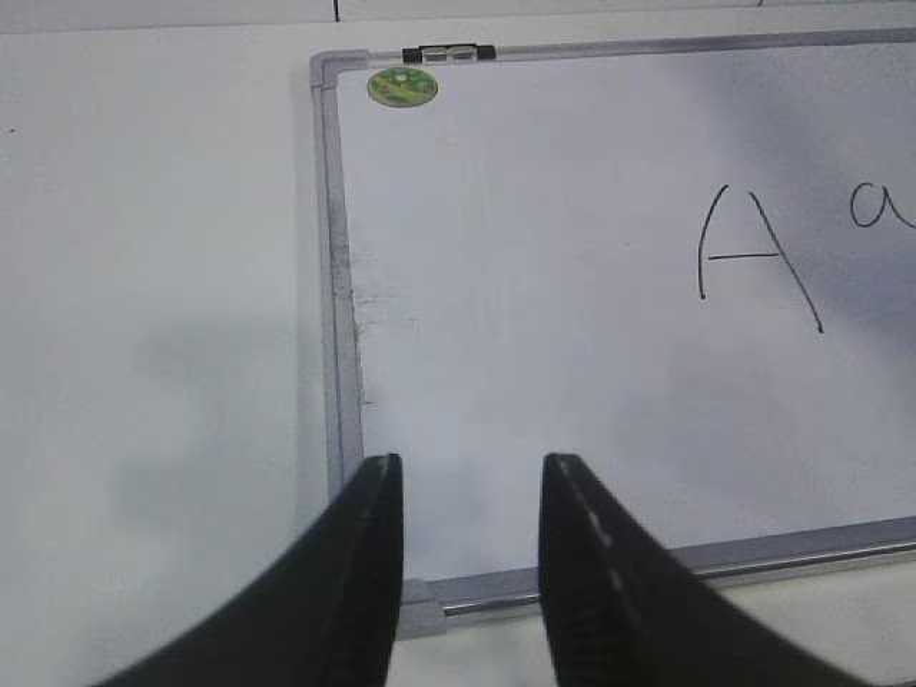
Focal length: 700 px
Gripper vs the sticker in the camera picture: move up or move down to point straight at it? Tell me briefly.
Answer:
Should be up.
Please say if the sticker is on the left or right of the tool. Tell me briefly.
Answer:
Left for the sticker.
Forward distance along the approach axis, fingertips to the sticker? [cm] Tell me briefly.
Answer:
Approx. 44.0cm.
